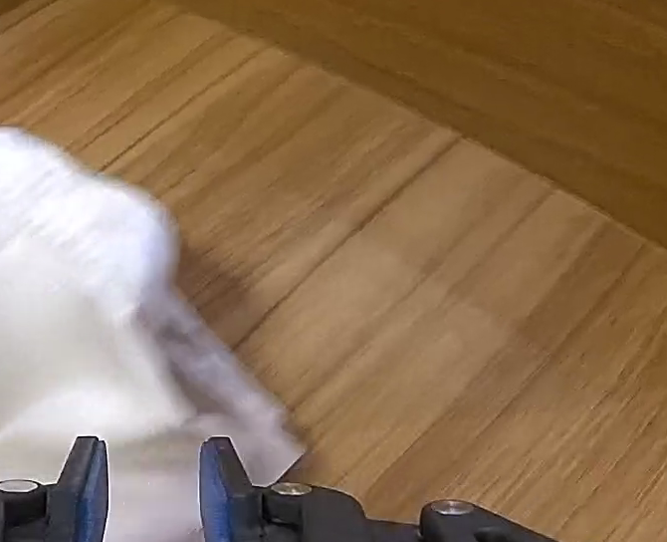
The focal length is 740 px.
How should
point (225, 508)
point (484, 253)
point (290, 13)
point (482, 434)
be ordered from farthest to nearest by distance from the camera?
point (290, 13) → point (484, 253) → point (482, 434) → point (225, 508)

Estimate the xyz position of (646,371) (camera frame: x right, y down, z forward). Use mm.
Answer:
(111, 33, 242)

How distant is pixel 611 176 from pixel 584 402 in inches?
3.83

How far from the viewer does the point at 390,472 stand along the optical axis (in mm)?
226

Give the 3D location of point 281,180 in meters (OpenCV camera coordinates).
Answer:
(-0.022, -0.038, 0.314)

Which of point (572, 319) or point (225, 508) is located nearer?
point (225, 508)

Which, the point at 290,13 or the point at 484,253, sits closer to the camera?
the point at 484,253

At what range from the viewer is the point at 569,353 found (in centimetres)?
24.9

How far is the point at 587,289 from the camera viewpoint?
26.7 centimetres

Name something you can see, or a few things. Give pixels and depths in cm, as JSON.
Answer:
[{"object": "wooden bench", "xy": [422, 248], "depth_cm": 28.4}]

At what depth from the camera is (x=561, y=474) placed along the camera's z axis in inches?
8.71

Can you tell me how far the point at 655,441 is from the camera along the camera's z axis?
225 millimetres

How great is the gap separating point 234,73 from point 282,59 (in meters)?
0.026

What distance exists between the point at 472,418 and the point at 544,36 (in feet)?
0.478

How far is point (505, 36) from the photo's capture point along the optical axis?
283 mm

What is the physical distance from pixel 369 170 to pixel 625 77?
0.115m

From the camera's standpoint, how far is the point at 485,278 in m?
0.273

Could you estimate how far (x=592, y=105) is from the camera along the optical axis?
0.273 meters
